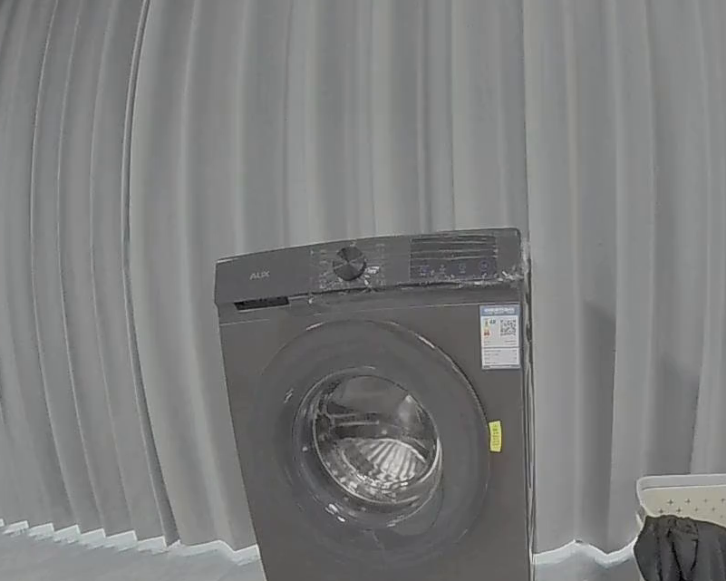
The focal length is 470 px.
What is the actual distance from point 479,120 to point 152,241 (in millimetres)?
1063

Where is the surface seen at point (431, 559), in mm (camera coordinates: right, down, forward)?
(109, 517, 823)

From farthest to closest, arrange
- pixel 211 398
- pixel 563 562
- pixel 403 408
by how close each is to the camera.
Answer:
pixel 211 398 > pixel 563 562 > pixel 403 408

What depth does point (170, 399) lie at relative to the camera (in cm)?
157.9

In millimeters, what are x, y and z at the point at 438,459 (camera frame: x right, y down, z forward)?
(130, 310, 840)

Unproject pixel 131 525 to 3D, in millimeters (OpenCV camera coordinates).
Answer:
(-940, 804, 1684)

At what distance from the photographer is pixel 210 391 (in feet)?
4.87

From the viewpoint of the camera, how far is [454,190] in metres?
1.28

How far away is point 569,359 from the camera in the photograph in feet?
3.88

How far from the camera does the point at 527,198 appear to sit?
3.846ft

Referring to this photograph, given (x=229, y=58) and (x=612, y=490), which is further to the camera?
(x=229, y=58)

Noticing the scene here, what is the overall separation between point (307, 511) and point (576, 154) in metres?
1.09

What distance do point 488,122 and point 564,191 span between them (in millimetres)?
283

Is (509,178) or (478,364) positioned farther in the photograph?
(509,178)

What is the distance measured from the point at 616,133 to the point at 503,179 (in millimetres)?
317

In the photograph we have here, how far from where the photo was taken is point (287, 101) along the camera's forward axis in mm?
1535

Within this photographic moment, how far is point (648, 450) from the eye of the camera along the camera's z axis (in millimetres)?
1093

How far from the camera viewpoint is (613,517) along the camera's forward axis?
106.3 cm

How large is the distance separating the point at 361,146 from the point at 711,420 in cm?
124.4

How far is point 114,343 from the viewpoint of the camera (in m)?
1.67

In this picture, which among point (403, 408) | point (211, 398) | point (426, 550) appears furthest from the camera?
point (211, 398)

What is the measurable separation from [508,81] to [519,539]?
3.800ft

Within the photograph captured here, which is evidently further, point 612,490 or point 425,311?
point 612,490
